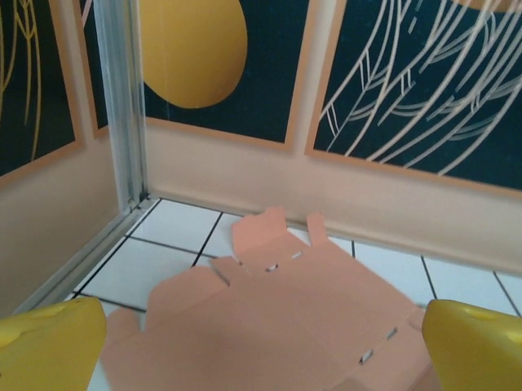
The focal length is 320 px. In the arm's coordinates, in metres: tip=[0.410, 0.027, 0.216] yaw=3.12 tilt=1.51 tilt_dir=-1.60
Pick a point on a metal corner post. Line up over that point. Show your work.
Metal corner post: pixel (123, 105)
Spot straight below the gripper: below the picture
Error right in the picture ≈ -0.194 m
Error up in the picture ≈ 0.396 m
Picture right, in the arm's axes = (cos(yaw), sin(yaw)) = (cos(3.12), sin(3.12)) = (-1.000, 0.022)
Picture up, in the arm's axes = (-sin(yaw), cos(yaw)) = (-0.022, -1.000)
Move = error right × picture right + error up × picture up = -0.194 × (-1.000, 0.022) + 0.396 × (-0.022, -1.000) = (0.185, -0.400) m
Goal = tip + move = (0.410, 0.027) + (0.185, -0.400) = (0.595, -0.373) m
Distance to move = √(0.185² + (-0.400)²) = 0.441 m
Lined up already (within 0.02 m)? 0.441 ≥ 0.02, so no
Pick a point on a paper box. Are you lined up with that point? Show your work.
Paper box: pixel (301, 300)
Spot straight below the gripper: below the picture
Error right in the picture ≈ 0.071 m
Error up in the picture ≈ 0.198 m
Picture right, in the arm's axes = (cos(yaw), sin(yaw)) = (cos(3.12), sin(3.12)) = (-1.000, 0.022)
Picture up, in the arm's axes = (-sin(yaw), cos(yaw)) = (-0.022, -1.000)
Move = error right × picture right + error up × picture up = 0.071 × (-1.000, 0.022) + 0.198 × (-0.022, -1.000) = (-0.075, -0.196) m
Goal = tip + move = (0.410, 0.027) + (-0.075, -0.196) = (0.335, -0.169) m
Distance to move = √((-0.075)² + (-0.196)²) = 0.210 m
Lined up (within 0.02 m)? 0.210 ≥ 0.02, so no
